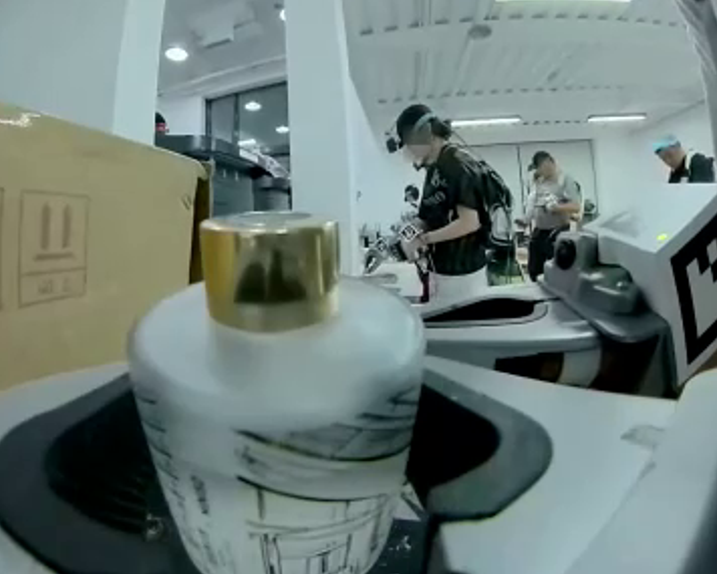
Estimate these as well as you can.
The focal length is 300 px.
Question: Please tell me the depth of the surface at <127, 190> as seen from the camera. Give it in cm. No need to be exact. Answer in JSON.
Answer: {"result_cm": 17}

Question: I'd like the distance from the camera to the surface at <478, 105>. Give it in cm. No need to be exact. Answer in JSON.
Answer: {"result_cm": 383}

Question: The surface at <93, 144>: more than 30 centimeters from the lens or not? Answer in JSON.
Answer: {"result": false}

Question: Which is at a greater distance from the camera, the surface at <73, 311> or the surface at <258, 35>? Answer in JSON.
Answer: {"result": "surface at <258, 35>"}

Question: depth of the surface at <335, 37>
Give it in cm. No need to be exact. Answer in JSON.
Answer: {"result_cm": 100}

